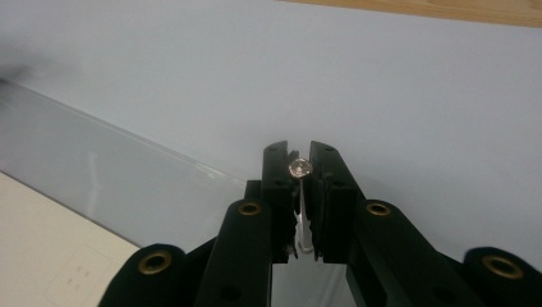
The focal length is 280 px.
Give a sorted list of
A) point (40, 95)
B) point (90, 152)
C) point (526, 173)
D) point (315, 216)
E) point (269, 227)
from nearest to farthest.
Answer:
point (269, 227), point (315, 216), point (526, 173), point (90, 152), point (40, 95)

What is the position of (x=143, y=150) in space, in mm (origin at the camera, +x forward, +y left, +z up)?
(181, 83, 2)

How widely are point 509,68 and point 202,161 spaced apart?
19.6 centimetres

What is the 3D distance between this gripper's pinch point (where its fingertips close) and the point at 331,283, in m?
0.05

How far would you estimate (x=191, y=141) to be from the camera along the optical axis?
179 mm

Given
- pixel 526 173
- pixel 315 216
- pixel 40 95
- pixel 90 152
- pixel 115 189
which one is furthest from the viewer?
pixel 40 95

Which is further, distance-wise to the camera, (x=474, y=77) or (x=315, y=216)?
(x=474, y=77)

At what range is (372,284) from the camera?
62 millimetres

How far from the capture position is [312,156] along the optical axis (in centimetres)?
10.1

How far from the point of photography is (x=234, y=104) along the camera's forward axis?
7.55 inches

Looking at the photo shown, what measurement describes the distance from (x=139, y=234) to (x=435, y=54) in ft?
0.71

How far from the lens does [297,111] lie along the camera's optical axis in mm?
178

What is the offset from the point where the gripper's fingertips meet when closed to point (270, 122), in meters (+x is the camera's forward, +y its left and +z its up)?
(0.064, 0.009, 0.026)

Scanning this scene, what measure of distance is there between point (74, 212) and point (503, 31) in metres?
0.30

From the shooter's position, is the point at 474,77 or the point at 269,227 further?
the point at 474,77

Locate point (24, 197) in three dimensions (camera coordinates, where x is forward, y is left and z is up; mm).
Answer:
(176, 156, -28)

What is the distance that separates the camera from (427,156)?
0.477 ft

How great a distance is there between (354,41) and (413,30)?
0.142 ft

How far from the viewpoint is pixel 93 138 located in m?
0.20

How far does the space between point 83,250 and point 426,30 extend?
0.26 meters

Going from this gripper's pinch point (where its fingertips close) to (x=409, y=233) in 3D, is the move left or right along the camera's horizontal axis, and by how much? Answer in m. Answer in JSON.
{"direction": "right", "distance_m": 0.023}

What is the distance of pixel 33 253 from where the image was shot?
0.15 m

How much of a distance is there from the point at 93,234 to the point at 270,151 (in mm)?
120

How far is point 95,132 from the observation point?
200mm

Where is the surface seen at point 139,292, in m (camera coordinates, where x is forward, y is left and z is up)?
(0.050, 0.024, -0.025)

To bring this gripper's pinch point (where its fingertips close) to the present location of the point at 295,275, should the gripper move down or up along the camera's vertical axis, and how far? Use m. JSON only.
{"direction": "down", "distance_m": 0.048}

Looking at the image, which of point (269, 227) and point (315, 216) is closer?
point (269, 227)
